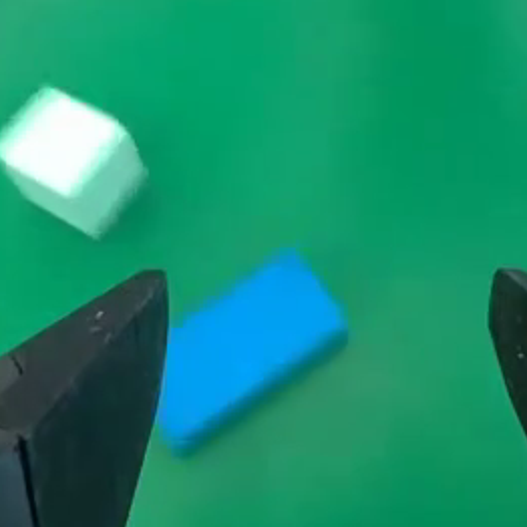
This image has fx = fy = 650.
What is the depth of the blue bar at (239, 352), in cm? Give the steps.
True size ≈ 3.1 cm
Endpoints: (206, 304), (266, 392)
Apparent size = √((266 − 206)² + (392 − 304)²) = 107 px
Depth = focal length × true size / apparent size = 650 × 3.1 / 107 = 18.8 cm
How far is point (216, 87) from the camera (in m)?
0.25
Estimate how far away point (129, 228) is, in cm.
22.0
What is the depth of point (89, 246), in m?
0.22
